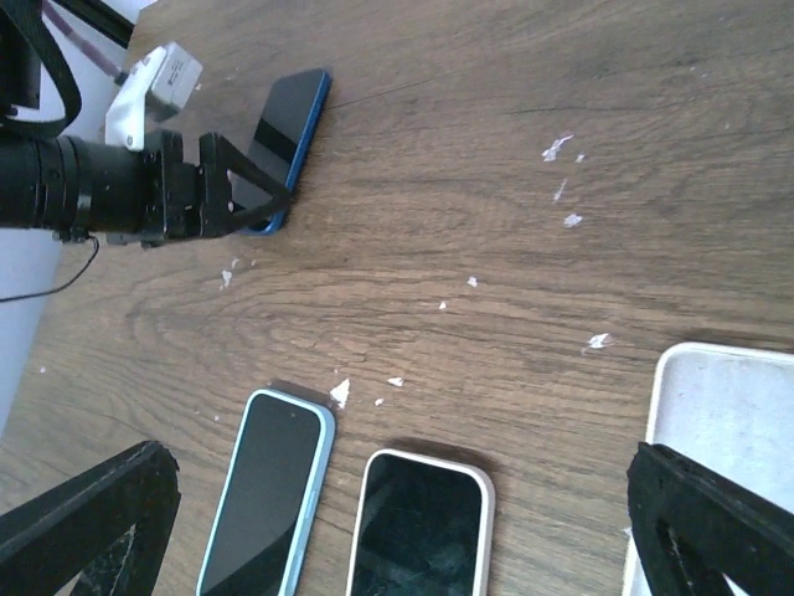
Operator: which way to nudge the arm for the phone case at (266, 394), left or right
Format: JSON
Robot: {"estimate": "left"}
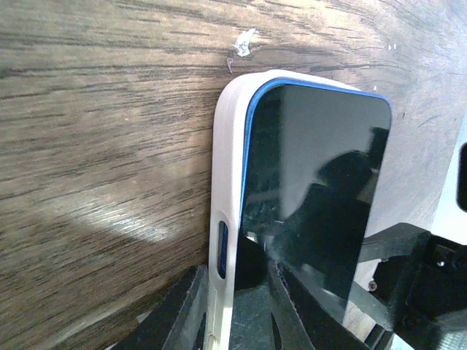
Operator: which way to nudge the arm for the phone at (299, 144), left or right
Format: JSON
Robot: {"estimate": "right"}
